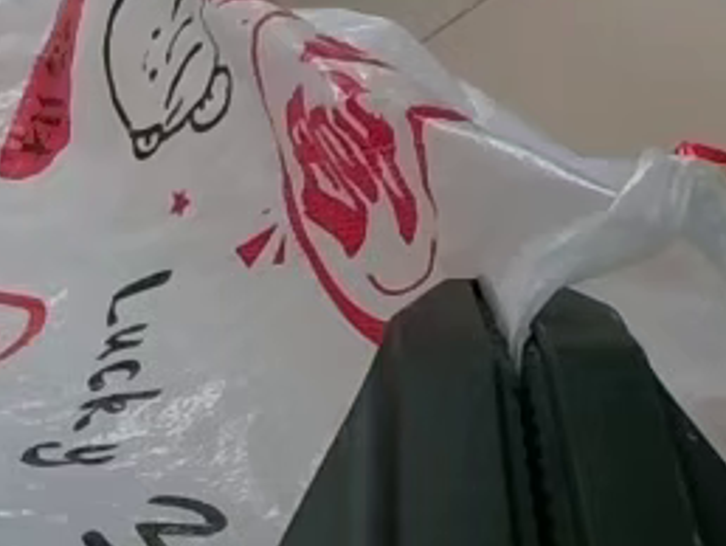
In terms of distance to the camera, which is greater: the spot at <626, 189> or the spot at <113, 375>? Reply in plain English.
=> It's the spot at <113, 375>.
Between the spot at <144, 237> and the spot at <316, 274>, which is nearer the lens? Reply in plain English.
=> The spot at <316, 274> is nearer the lens.
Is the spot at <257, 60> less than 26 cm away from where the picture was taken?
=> yes
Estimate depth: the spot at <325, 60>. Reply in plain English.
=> Estimated at 14.1 cm.
